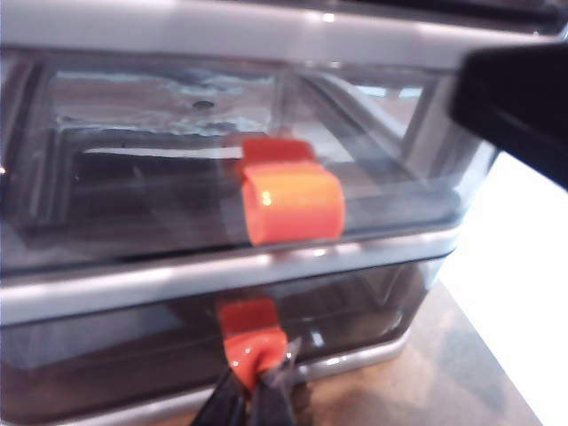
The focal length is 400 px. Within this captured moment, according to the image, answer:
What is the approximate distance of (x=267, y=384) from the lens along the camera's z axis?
3.36 inches

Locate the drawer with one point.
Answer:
[266,35]

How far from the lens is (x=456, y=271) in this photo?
0.33 meters
